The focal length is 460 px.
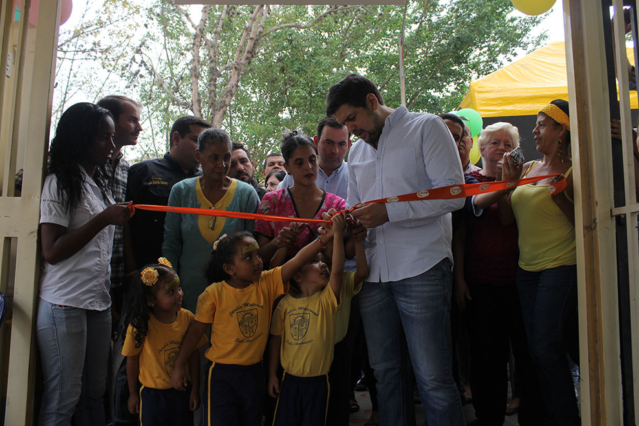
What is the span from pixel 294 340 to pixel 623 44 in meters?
2.50

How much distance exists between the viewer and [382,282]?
9.12 feet

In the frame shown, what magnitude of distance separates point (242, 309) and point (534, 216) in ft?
6.55

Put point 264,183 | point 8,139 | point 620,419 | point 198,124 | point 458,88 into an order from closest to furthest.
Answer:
point 620,419 < point 8,139 < point 198,124 < point 264,183 < point 458,88

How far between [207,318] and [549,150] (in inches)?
98.2

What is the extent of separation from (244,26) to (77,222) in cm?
1407

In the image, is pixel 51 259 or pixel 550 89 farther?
pixel 550 89

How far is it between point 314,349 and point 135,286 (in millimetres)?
1283

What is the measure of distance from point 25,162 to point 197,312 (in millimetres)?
1422

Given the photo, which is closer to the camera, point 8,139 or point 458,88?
point 8,139

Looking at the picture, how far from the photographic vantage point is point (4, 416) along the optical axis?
2766mm

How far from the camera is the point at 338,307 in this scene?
302 centimetres

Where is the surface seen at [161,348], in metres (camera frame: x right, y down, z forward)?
(-1.05, 0.90, 3.04)

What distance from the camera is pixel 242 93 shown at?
17069 mm

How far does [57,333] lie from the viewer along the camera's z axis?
2700mm

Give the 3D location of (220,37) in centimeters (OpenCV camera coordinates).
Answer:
(-317, -562, 1471)

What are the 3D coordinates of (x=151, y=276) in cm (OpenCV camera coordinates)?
(-108, 41, 297)

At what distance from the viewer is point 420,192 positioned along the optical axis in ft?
8.57

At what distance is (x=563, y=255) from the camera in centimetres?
285

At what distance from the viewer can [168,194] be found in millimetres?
3742

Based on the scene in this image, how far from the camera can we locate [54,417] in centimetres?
268

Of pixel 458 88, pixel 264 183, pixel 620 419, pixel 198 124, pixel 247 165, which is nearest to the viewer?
pixel 620 419
